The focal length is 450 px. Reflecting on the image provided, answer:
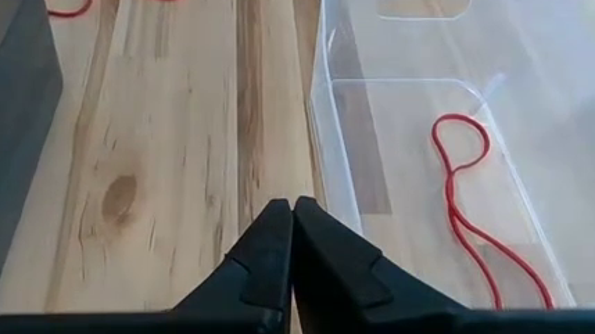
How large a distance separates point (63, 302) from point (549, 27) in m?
0.395

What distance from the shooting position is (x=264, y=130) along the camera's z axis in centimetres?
27.9

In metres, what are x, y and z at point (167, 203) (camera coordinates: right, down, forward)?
(-0.072, 0.020, 0.244)

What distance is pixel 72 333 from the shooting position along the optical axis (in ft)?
0.108

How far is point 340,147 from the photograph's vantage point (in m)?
0.274

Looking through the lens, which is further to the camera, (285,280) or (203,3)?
(203,3)

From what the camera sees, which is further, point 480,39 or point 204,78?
point 480,39

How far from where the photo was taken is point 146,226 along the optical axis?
0.235 m

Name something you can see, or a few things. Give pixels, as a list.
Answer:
- clear basket (494, 140)

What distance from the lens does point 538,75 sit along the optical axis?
342mm

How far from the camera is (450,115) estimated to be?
0.306 m

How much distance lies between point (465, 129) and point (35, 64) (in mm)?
261

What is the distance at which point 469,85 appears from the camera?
325mm

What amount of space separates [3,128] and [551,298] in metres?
0.285

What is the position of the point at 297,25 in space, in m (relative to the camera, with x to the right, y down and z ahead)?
(-0.001, -0.105, 0.331)

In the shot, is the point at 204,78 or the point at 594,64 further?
the point at 594,64

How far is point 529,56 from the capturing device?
13.83 inches

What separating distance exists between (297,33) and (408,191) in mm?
140
